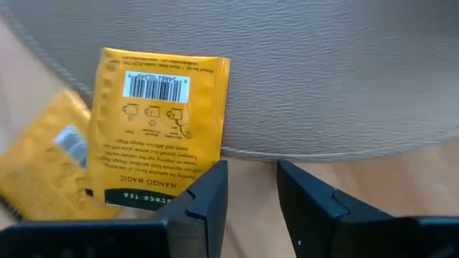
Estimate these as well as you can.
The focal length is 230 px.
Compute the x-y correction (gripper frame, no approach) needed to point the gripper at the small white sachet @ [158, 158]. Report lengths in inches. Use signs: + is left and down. not in frame
